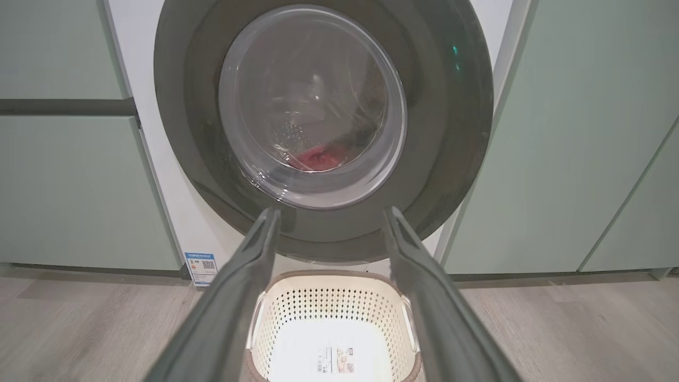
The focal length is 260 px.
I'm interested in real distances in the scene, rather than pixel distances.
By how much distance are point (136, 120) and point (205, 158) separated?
5.56 inches

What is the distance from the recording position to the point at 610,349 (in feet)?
1.928

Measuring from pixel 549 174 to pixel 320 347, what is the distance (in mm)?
619

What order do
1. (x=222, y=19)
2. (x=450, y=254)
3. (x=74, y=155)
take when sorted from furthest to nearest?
(x=450, y=254) > (x=74, y=155) > (x=222, y=19)

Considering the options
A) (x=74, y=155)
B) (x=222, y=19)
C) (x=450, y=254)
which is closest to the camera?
(x=222, y=19)

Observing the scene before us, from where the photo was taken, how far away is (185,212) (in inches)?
21.54

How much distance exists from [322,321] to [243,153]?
0.434 m

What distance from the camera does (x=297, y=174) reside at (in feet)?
1.738

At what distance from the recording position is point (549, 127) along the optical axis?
48.1 cm

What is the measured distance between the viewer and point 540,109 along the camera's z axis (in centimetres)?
46.1

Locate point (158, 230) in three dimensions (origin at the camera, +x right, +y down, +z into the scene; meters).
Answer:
(-0.402, 0.111, 0.578)

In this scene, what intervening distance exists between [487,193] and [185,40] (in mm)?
610

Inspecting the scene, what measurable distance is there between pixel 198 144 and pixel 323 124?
0.722 ft

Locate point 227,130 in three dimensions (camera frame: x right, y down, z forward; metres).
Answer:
(-0.195, -0.090, 0.460)

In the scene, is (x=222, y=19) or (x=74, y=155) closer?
(x=222, y=19)

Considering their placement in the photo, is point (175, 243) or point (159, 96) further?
point (175, 243)

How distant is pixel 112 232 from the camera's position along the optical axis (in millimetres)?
579

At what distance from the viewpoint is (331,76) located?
439mm

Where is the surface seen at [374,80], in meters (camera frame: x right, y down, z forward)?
(0.061, -0.168, 0.434)

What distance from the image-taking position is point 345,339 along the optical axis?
0.588 m

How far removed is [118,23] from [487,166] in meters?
0.672

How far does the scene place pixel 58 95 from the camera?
41.7cm
